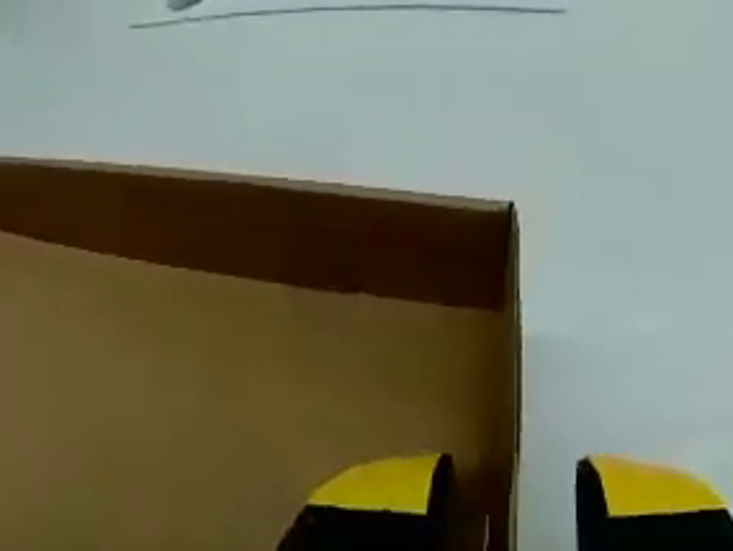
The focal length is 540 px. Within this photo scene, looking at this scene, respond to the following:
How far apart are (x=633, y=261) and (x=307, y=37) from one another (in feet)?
0.702

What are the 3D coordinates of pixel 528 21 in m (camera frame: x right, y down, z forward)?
(0.085, -0.140, 0.267)

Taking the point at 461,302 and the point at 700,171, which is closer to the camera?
the point at 461,302

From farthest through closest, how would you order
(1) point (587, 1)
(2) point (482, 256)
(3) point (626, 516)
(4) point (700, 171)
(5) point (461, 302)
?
(1) point (587, 1) > (4) point (700, 171) > (5) point (461, 302) > (2) point (482, 256) > (3) point (626, 516)

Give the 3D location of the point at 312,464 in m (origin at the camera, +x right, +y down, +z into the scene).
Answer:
(-0.017, 0.054, 0.150)

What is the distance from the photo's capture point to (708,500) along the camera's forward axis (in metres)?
0.077

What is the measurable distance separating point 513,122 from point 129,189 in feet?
0.563

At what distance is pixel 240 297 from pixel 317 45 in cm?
16.5

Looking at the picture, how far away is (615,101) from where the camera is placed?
0.774ft

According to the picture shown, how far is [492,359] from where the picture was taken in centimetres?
16.7

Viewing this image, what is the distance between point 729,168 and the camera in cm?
21.0

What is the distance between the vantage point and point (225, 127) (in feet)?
0.894

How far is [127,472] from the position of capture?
0.158 meters

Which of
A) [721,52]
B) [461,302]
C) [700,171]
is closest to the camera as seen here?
[461,302]

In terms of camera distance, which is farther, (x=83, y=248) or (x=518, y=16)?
(x=518, y=16)

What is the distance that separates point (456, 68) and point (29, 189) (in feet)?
0.697

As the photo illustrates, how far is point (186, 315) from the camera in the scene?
0.631ft

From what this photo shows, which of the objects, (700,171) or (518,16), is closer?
(700,171)

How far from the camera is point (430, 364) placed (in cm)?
17.0

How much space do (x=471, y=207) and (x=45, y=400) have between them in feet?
0.559

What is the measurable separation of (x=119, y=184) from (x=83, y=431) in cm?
8.5

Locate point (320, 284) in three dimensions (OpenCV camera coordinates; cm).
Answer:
(-1.6, 0.3, 18.6)

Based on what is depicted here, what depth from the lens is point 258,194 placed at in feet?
0.515
